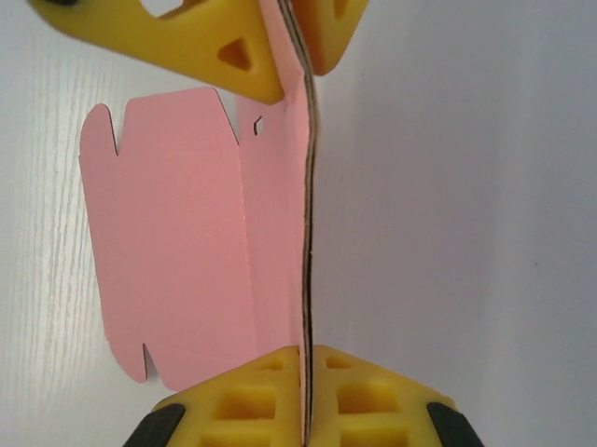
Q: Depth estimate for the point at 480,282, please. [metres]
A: 0.337
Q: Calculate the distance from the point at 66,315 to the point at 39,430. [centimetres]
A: 8.9
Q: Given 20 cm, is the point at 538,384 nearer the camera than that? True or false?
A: False.
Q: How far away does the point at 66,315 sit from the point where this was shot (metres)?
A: 0.277
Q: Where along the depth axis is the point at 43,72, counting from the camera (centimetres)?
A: 27.7
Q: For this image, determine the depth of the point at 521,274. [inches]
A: 13.5
